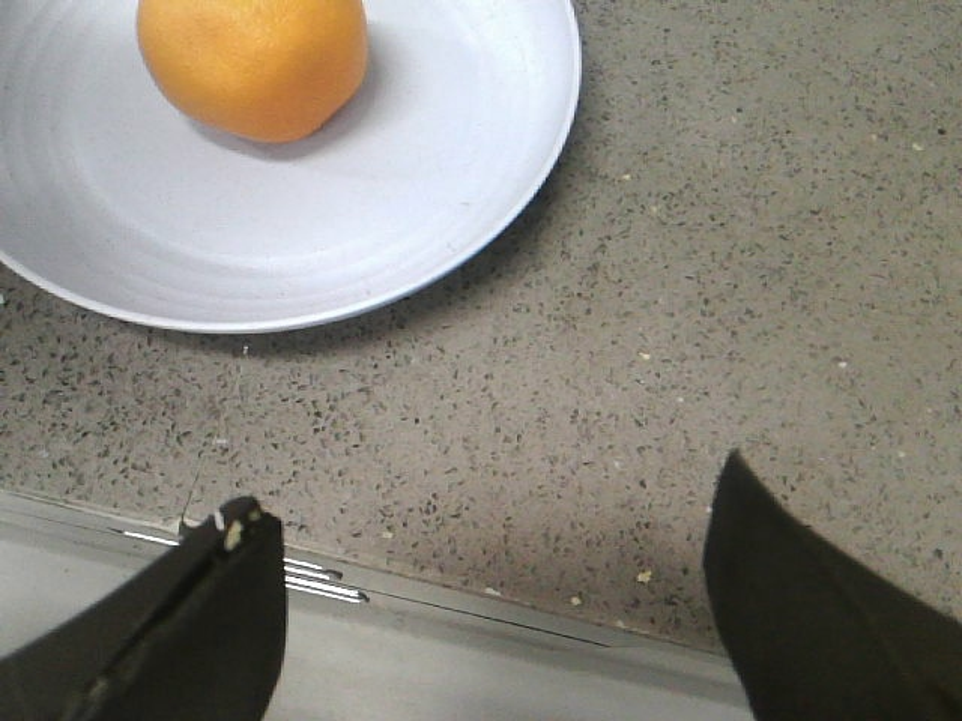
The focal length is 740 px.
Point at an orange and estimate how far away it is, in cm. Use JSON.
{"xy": [262, 71], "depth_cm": 23.4}
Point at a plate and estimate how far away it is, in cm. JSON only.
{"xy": [155, 218], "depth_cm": 26.5}
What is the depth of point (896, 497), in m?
0.241
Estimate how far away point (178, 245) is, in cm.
26.1
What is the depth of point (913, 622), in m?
0.075
